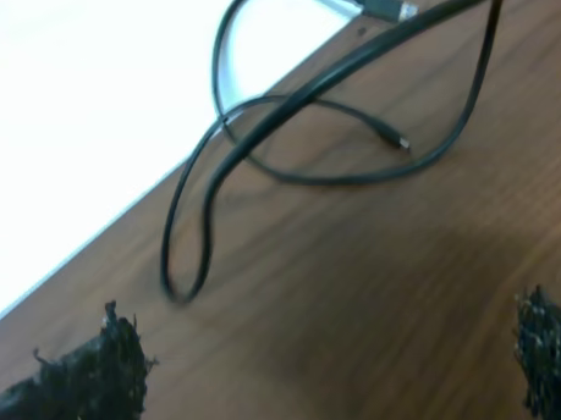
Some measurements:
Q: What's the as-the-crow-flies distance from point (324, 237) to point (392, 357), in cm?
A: That's roughly 7.7 cm.
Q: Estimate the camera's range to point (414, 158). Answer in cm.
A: Estimated at 22.8 cm.
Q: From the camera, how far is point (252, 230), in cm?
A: Roughly 25.6 cm.
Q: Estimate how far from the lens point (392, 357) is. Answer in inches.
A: About 6.8 in from the camera.
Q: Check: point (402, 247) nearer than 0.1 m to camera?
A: No
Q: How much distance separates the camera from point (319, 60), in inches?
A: I'd say 12.8 in.
